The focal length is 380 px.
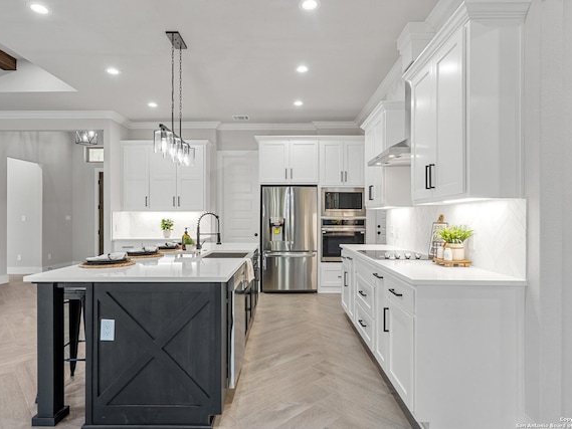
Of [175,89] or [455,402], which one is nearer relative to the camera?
[455,402]

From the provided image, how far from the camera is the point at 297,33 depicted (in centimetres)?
345

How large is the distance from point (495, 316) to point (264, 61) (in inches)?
129

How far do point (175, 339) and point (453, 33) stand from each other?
241 centimetres

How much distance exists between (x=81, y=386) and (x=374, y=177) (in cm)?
343

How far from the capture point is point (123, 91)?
5.04 m

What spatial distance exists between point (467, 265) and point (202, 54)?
10.4ft

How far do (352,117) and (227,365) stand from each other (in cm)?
492

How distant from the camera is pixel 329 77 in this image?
456 cm

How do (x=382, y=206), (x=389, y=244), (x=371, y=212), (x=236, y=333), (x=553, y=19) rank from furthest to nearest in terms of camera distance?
1. (x=371, y=212)
2. (x=389, y=244)
3. (x=382, y=206)
4. (x=236, y=333)
5. (x=553, y=19)

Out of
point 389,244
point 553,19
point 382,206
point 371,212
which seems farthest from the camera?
point 371,212

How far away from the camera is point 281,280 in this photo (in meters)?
6.04

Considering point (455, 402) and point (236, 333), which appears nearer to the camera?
point (455, 402)

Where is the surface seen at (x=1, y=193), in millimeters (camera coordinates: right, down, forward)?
(-5029, -373, 6629)

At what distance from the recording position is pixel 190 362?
2195mm

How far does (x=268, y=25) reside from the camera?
10.8 ft

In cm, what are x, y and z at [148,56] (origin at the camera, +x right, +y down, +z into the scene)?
(-143, -164, 392)

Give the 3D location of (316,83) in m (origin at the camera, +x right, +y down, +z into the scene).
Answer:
(0.38, -1.64, 4.76)

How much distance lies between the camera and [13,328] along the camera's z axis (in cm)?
413

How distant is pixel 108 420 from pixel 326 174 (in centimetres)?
466

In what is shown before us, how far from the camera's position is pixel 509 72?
2071 mm

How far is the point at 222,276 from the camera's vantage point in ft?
7.13

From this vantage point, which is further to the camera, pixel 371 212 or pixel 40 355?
pixel 371 212
